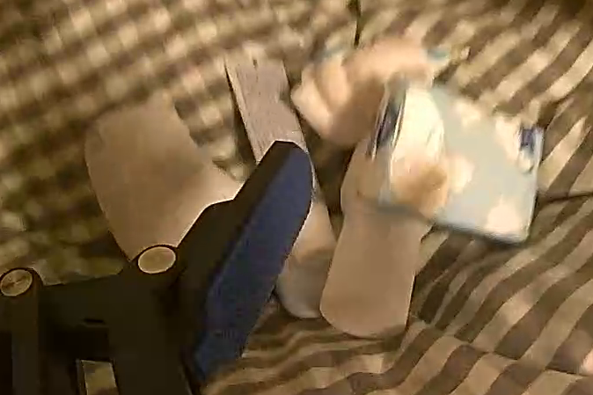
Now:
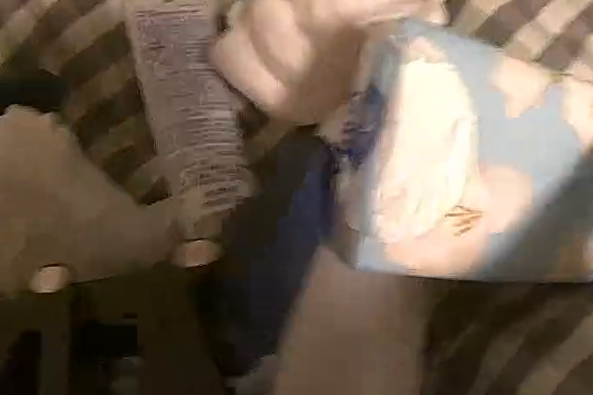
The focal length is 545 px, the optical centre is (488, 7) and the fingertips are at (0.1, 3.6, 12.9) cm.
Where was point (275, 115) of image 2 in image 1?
[329, 138]
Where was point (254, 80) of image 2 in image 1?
[317, 113]
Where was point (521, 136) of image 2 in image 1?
[469, 140]
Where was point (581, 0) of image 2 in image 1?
[526, 76]
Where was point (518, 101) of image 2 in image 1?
[468, 120]
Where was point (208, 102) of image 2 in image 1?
[286, 126]
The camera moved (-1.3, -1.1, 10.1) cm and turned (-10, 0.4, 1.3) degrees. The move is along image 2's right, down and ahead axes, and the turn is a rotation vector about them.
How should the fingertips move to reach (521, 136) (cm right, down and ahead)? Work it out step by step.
Same point in image 1: (469, 140)
Lens distortion: small
Without the rotation = (469, 140) rotated by (10, -0.4, -1.3) degrees = (468, 43)
Parallax in y = 43 − 136 = -93 px
Pixels from centre = 43 − 7 = 36 px
Depth = (focal length × move down − pixels from centre × move ahead) / parallax = (545 × (-1.1) − 36 × 10.1) / (-93) = (-599.5 − 363.6) / (-93) = -963.1 / (-93) = 10.4 cm
Right of the camera = (x − centre x) × depth / focal length = (521 − 488) × 10.4 / 545 = 0.6 cm
Down from the camera = (y − centre y) × depth / focal length = (136 − 7) × 10.4 / 545 = 2.5 cm
Offset = (right, down, depth) − fingertips = (0.6, 2.5, 10.4) − (0.1, 3.6, 12.9) = (0.5, -1.1, -2.5) cm
Between the fingers? maybe
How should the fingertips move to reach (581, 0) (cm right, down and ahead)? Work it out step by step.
Same point in image 1: (526, 76)
Lens distortion: small
Without the rotation = (526, 76) rotated by (10, -0.4, -1.3) degrees = (522, -20)
Parallax in x = 522 − 581 = -59 px
Pixels from centre = 522 − 488 = 34 px
Depth = (focal length × move right − pixels from centre × move ahead) / parallax = (545 × (-1.3) − 34 × 10.1) / (-59) = (-708.5 − 343.4) / (-59) = -1051.9 / (-59) = 17.8 cm
Right of the camera = (x − centre x) × depth / focal length = (581 − 488) × 17.8 / 545 = 3.0 cm
Down from the camera = (y − centre y) × depth / focal length = (0 − 7) × 17.8 / 545 = -0.2 cm
Offset = (right, down, depth) − fingertips = (3.0, -0.2, 17.8) − (0.1, 3.6, 12.9) = (2.9, -3.8, 4.9) cm
Between the fingers? no
